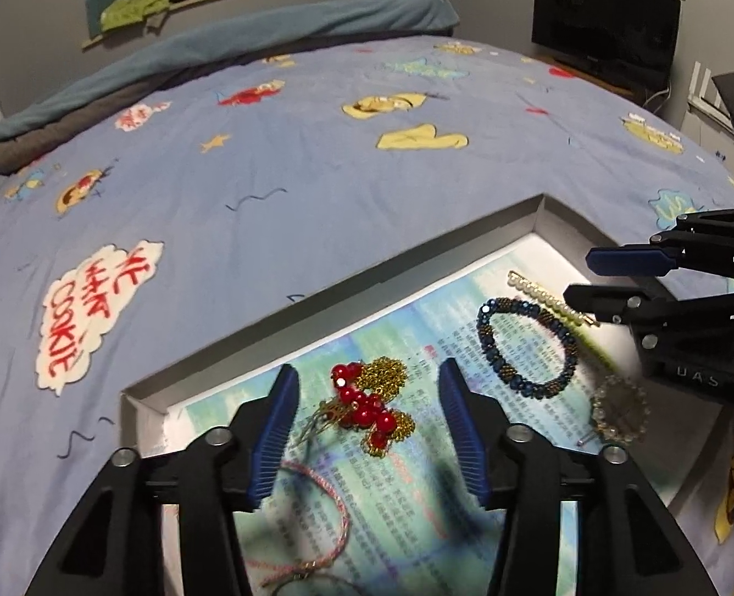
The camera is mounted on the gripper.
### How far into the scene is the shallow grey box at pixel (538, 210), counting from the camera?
roughly 21.0 centimeters

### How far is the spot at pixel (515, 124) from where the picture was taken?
roughly 36.1 centimeters

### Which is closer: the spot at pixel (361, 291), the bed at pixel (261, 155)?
the spot at pixel (361, 291)

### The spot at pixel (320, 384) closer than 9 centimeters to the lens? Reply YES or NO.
NO

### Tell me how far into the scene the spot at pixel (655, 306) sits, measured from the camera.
roughly 10.8 centimeters

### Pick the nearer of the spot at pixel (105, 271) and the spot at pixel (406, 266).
the spot at pixel (406, 266)

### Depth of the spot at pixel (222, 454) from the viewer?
roughly 7.0 centimeters

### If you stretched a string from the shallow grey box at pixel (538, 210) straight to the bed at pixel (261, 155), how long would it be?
roughly 29.3 centimeters

